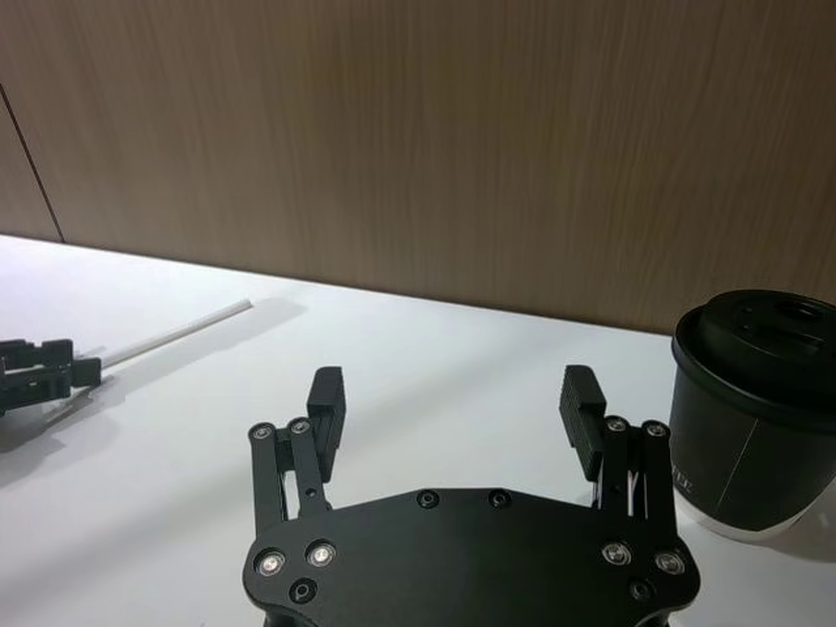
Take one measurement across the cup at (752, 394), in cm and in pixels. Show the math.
Actual size ~ 11.3 cm
Opposite edges: (752, 290), (752, 530)
Apparent size = 530 - 290 = 240 px
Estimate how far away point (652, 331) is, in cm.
41.2
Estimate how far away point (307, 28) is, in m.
0.383
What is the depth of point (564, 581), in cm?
10.4
